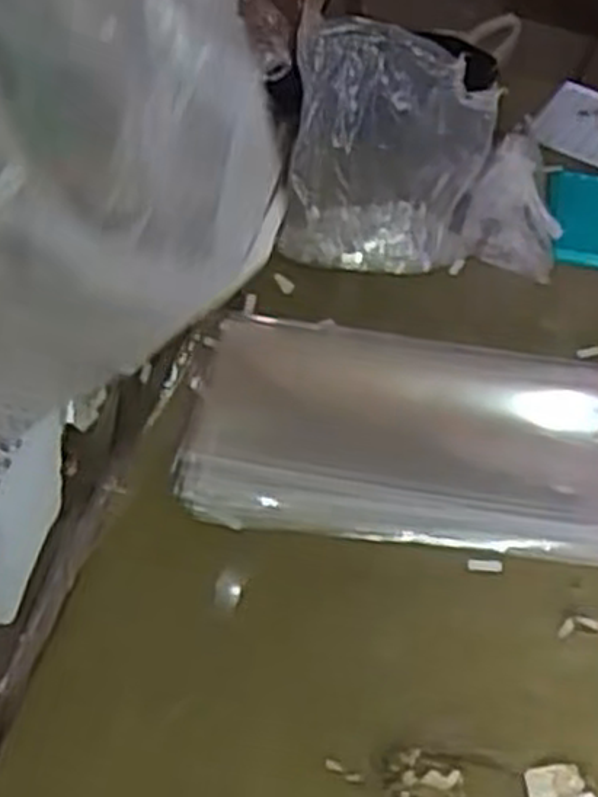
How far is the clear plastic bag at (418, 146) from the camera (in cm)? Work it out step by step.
Endpoints: (280, 234), (558, 234)
Real size ~ 23.9 cm
Apparent size = 558 - 280 = 278 px
Focal length ~ 1050 px
Depth = focal length * real size / apparent size = 1050 * 23.9 / 278 = 90.3 cm
